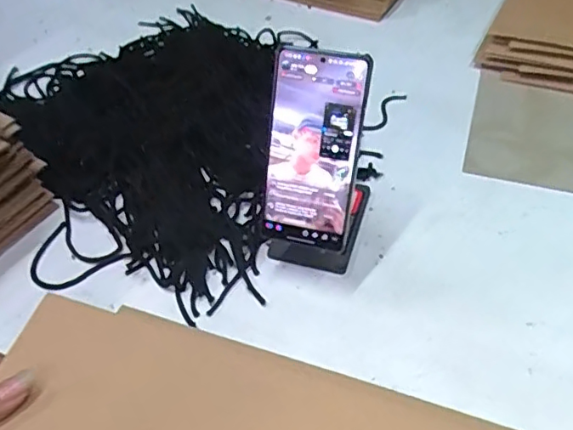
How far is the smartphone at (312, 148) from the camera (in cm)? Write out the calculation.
Edge pixels: (326, 49), (299, 242)
True size parallel to the image plane ≈ 15.9 cm
Size in pixels = √((326 − 299)² + (242 − 49)²) = 195 px
Focal length ≈ 570 px
Distance from the camera = focal length × true size / size in pixels = 570 × 15.9 / 195 = 46.5 cm
